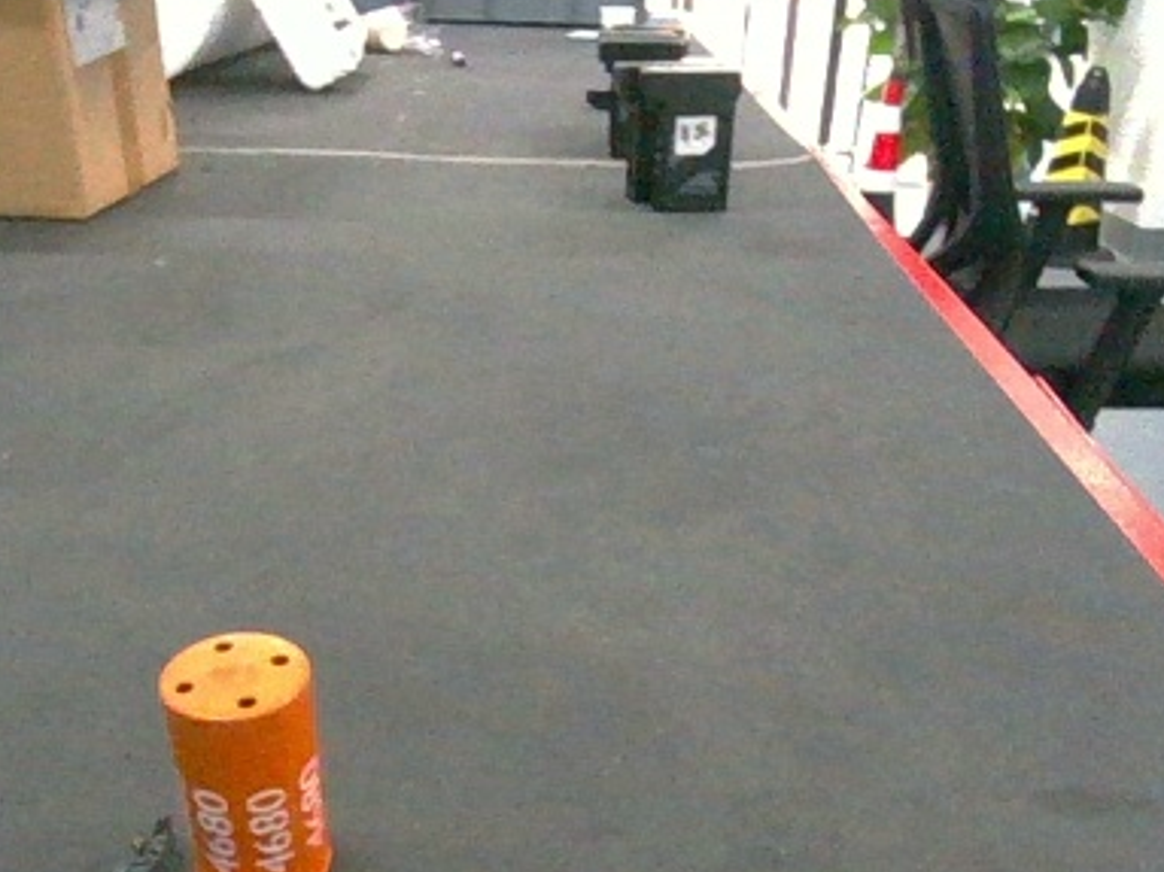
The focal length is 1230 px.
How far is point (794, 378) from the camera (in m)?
0.837
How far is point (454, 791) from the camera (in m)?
0.444
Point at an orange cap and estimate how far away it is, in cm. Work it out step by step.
Location: (241, 718)
Edges: (184, 777), (317, 763)
Span in pixels = sqrt((317 - 184)^2 + (777 - 763)^2) = 134 px
True span ≈ 3.9 cm
Depth = focal length * true span / span in pixels = 1230 * 3.9 / 134 = 35.8 cm
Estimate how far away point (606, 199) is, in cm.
128.0
